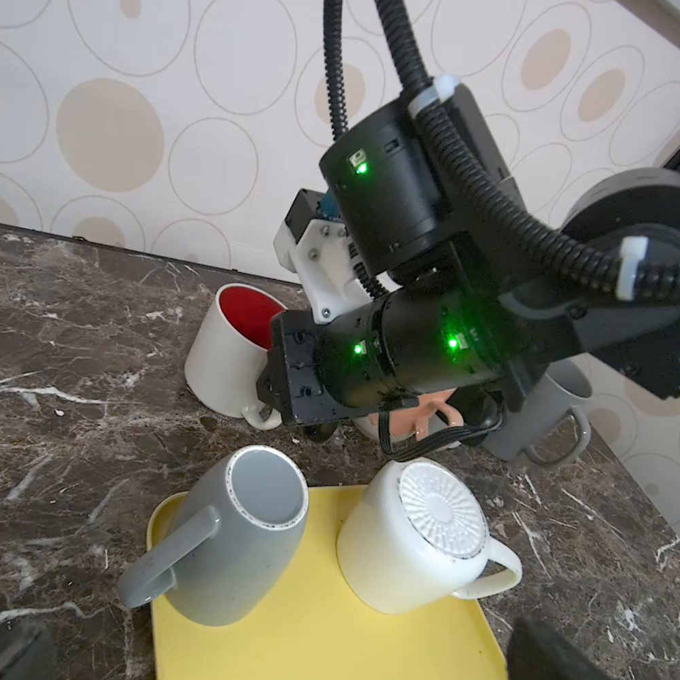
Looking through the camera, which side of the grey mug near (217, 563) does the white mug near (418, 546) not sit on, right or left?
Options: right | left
left
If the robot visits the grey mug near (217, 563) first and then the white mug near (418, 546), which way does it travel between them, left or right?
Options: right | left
right
